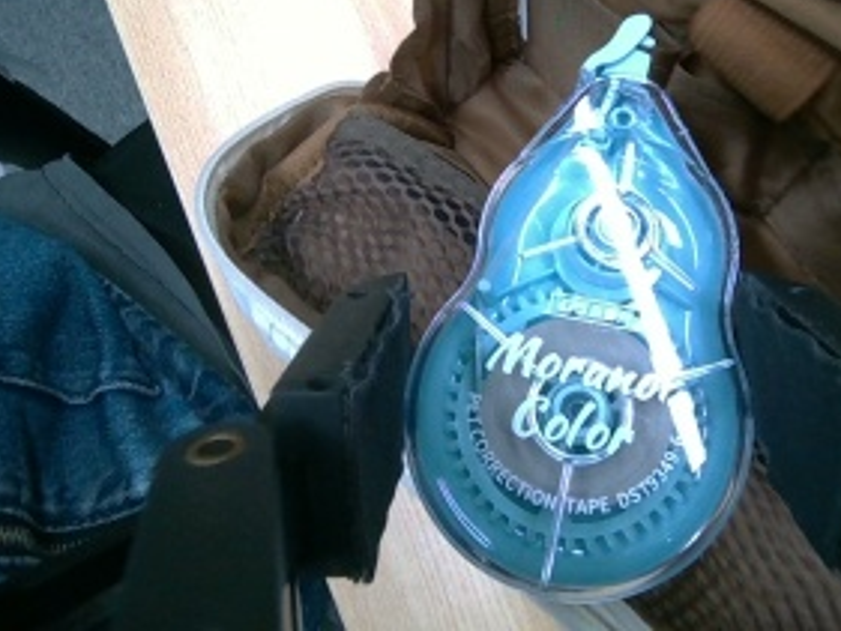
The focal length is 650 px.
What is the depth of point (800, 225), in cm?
16.3
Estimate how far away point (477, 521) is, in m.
0.08
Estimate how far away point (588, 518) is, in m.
0.08
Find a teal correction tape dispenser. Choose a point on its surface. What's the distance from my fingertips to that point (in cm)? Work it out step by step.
Where the fingertips would meet: at (568, 309), depth ≈ 11.2 cm
Teal correction tape dispenser: at (582, 414), depth ≈ 7.9 cm
Ahead = object depth − fingertip depth = 7.9 − 11.2 = -3.3 cm
Right of the fingertips ≈ -0.1 cm
Down from the fingertips ≈ 1.1 cm
Total distance = √(ahead² + right² + down²) = √((-3.3)² + (-0.1)² + 1.1²) = 3.5 cm
